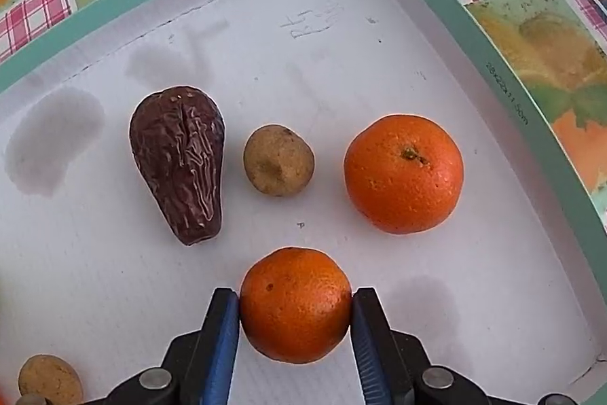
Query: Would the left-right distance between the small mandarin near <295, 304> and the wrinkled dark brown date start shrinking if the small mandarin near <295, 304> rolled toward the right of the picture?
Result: No
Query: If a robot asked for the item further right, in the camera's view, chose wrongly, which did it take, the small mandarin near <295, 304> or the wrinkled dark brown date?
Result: The wrinkled dark brown date
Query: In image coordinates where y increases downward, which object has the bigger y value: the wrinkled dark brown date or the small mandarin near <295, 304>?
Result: The small mandarin
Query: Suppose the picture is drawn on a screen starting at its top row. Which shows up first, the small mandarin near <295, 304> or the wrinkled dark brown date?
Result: The wrinkled dark brown date
